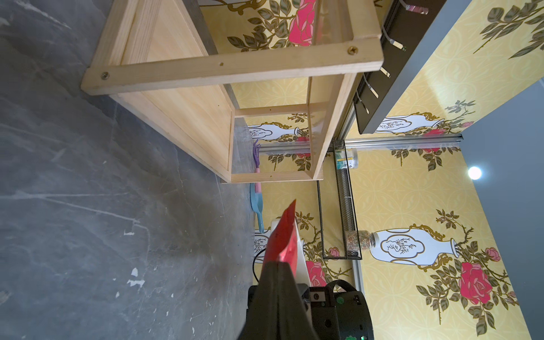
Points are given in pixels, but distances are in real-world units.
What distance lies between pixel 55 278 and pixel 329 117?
0.25 meters

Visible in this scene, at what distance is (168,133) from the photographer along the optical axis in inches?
8.64

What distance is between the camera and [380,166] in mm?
890

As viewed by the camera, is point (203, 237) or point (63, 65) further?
point (203, 237)

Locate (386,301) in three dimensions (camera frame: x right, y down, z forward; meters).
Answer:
(0.424, 0.480, 0.711)

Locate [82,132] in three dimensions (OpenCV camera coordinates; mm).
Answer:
(-152, -24, 151)

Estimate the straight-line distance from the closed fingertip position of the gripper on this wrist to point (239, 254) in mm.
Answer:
513

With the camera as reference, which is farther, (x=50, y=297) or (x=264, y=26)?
(x=264, y=26)

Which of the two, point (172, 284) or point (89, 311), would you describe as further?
point (172, 284)

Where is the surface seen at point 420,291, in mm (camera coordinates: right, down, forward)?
(549, 445, 710)

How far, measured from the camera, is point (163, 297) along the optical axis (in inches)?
9.27

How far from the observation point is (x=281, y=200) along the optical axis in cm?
88.4

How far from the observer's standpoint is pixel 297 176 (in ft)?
1.38

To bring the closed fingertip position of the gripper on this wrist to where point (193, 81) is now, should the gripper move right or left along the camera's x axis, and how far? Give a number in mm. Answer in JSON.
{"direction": "left", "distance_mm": 60}

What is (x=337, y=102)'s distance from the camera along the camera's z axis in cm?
16.7

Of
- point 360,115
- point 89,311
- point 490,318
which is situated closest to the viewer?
point 89,311

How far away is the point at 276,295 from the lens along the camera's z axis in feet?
0.23

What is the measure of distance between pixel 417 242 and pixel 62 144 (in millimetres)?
1017

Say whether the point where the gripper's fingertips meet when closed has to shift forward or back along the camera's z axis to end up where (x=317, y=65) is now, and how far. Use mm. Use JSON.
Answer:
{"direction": "forward", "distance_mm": 34}

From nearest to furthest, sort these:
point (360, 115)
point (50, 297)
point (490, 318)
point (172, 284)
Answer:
point (50, 297) < point (172, 284) < point (360, 115) < point (490, 318)

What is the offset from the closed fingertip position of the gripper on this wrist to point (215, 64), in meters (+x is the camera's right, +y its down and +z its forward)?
(-0.043, -0.120, 0.045)

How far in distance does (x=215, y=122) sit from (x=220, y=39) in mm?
229

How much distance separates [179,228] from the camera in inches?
10.72

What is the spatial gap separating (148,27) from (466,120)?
1.11 meters

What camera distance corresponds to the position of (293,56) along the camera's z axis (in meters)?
0.13

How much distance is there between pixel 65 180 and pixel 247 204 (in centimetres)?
55.9

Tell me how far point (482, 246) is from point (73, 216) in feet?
3.82
